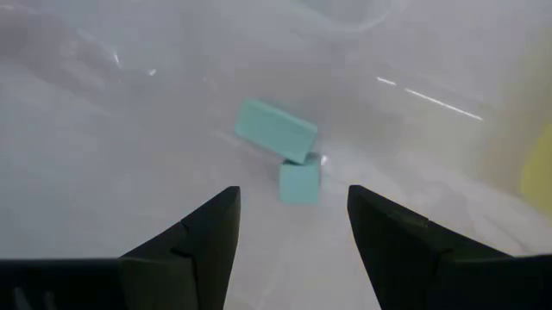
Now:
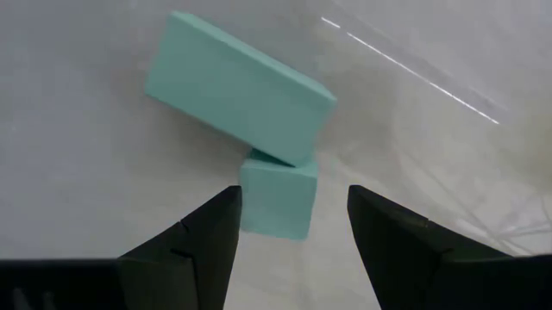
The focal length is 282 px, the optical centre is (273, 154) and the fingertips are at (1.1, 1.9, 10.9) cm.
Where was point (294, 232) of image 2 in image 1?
[307, 202]
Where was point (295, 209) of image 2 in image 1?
[306, 188]
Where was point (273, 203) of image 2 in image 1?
[294, 185]
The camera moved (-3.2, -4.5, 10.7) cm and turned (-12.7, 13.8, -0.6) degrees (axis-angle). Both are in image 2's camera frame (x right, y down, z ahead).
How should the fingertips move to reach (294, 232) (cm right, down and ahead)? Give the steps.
In image 1: (307, 202)
Lens distortion: small
Corrected for the turn = (307, 202) rotated by (12.7, -13.8, 0.6) degrees = (238, 139)
Parallax in y = 139 - 232 = -93 px
Pixels from centre = 139 - 154 = -15 px
Depth = (focal length * move down - pixels from centre * move ahead) / parallax = (282 * (-4.5) - (-15) * 10.7) / (-93) = (-1269 - (-160.5)) / (-93) = -1108.5 / (-93) = 11.9 cm
Right of the camera = (x - centre x) * depth / focal length = (294 - 273) * 11.9 / 282 = 0.9 cm
Down from the camera = (y - centre y) * depth / focal length = (232 - 154) * 11.9 / 282 = 3.3 cm
From the fingertips = (right, down, depth) - fingertips = (0.9, 3.3, 11.9) - (1.1, 1.9, 10.9) = (-0.2, 1.4, 1.0) cm
Would the fingertips close on that exact spot? maybe
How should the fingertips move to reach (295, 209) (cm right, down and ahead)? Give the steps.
In image 1: (306, 188)
Lens distortion: small
Corrected for the turn = (306, 188) rotated by (12.7, -13.8, 0.6) degrees = (237, 125)
Parallax in y = 125 - 209 = -84 px
Pixels from centre = 125 - 154 = -29 px
Depth = (focal length * move down - pixels from centre * move ahead) / parallax = (282 * (-4.5) - (-29) * 10.7) / (-84) = (-1269 - (-310.3)) / (-84) = -958.7 / (-84) = 11.4 cm
Right of the camera = (x - centre x) * depth / focal length = (295 - 273) * 11.4 / 282 = 0.9 cm
Down from the camera = (y - centre y) * depth / focal length = (209 - 154) * 11.4 / 282 = 2.2 cm
From the fingertips = (right, down, depth) - fingertips = (0.9, 2.2, 11.4) - (1.1, 1.9, 10.9) = (-0.2, 0.3, 0.5) cm
Would the fingertips close on that exact spot? yes
